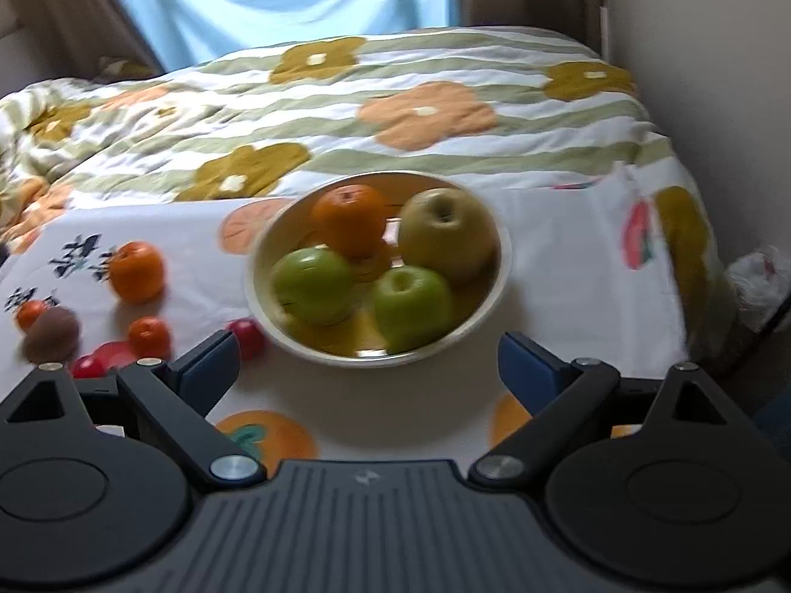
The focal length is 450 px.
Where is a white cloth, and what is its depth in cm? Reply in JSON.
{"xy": [560, 281], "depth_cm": 32.6}
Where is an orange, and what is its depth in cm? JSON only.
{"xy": [351, 215], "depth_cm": 34.8}
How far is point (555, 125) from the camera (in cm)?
80.3
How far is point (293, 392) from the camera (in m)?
0.294
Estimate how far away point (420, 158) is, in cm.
80.2
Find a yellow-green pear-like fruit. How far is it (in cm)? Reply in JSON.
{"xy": [448, 233], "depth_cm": 30.0}
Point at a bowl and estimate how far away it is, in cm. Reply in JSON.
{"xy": [502, 251], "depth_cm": 31.1}
